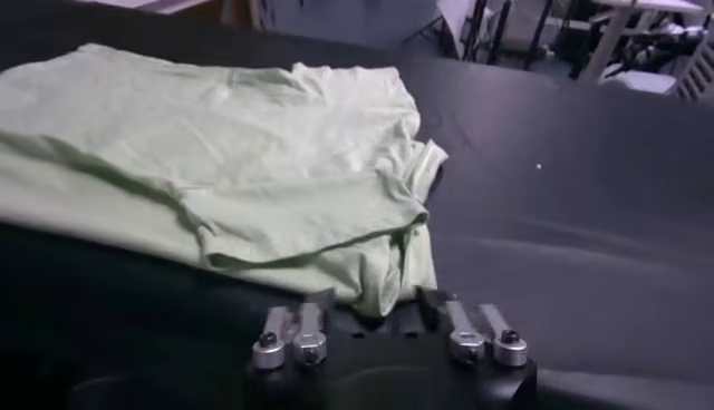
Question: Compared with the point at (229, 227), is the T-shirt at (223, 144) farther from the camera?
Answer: Yep.

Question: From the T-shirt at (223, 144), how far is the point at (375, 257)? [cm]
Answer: About 21.8 centimetres.

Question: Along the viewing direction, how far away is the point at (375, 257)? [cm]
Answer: About 26.9 centimetres.

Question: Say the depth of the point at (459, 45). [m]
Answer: About 3.067 metres.

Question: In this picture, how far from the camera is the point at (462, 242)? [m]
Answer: About 0.321 metres.

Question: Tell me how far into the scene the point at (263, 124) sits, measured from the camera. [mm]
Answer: About 418 millimetres.

